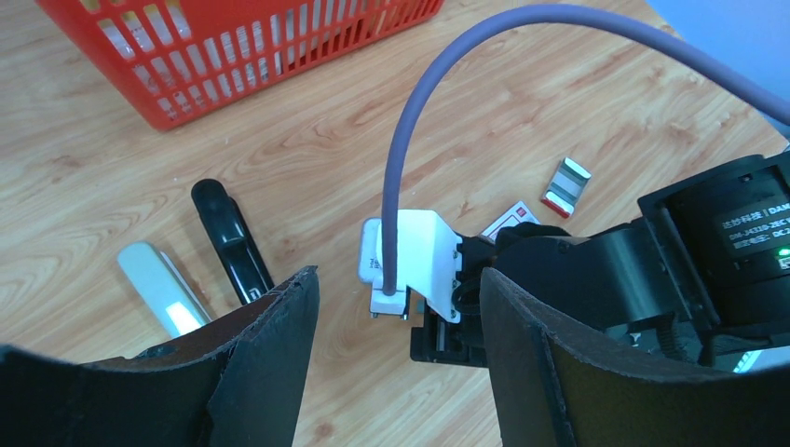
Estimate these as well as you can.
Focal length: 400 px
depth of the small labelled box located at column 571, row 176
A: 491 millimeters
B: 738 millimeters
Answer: A
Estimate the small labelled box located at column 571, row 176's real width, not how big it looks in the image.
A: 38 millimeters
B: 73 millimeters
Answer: A
